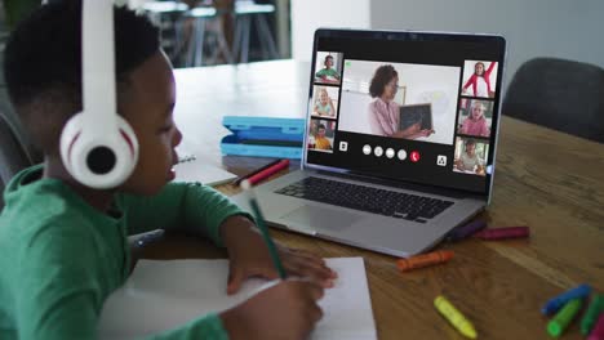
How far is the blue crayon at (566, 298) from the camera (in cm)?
68.4
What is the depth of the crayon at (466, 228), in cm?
87.0
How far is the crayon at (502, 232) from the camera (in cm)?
86.5
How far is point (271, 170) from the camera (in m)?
1.17
